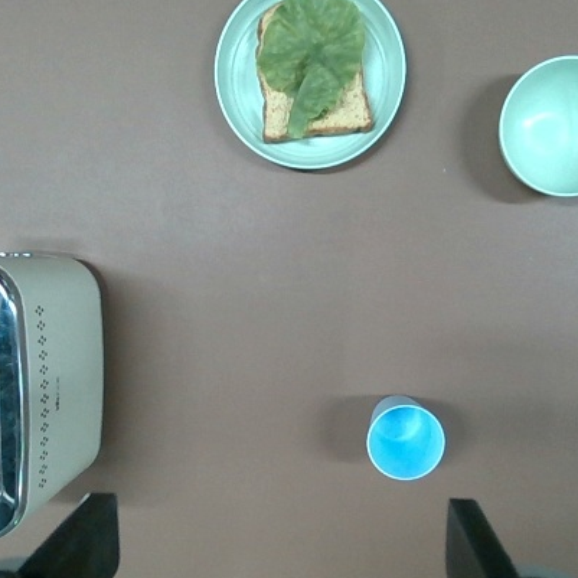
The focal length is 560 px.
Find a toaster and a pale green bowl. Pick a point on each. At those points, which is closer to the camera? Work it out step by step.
Toaster: pixel (5, 325), depth ≈ 45.8 cm
Pale green bowl: pixel (568, 117), depth ≈ 57.9 cm
Depths: 45.8 < 57.9
Answer: toaster
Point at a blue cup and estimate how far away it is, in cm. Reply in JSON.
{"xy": [405, 441], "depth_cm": 61.3}
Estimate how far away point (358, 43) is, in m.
0.569
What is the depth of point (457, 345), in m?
0.624
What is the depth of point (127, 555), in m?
0.665
